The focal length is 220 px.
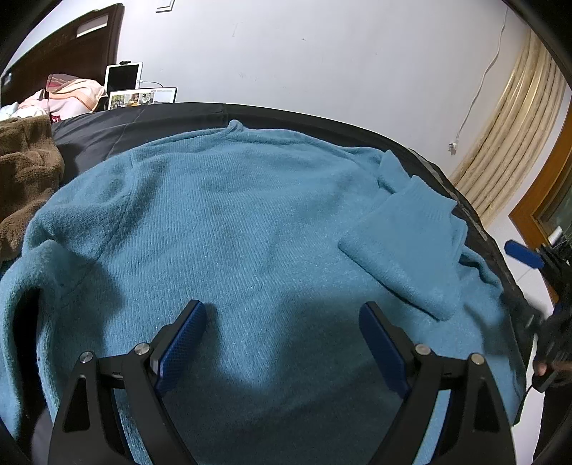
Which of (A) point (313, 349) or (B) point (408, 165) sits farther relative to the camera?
(B) point (408, 165)

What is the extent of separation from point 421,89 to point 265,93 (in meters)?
0.784

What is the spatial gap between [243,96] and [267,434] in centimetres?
108.7

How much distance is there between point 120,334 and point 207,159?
0.589 feet

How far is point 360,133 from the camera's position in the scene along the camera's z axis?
47.9 cm

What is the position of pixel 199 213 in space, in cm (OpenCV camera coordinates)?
(-6.2, -2.8, 16.3)

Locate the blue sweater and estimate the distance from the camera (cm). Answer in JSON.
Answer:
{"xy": [222, 229], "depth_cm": 16.0}

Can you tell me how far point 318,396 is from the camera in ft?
0.352

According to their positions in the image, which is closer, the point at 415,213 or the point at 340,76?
the point at 415,213

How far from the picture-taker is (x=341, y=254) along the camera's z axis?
0.182 meters

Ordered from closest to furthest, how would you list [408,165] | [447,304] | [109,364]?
[109,364], [447,304], [408,165]

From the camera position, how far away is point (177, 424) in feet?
0.256

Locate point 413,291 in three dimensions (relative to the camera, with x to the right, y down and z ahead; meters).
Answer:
(0.109, 0.034, 0.159)

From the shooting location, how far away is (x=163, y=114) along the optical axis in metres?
0.293

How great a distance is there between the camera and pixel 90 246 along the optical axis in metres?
0.112

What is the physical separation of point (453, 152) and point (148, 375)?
1577 millimetres

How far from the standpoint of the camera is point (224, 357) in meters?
0.108

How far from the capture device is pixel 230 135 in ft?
0.817
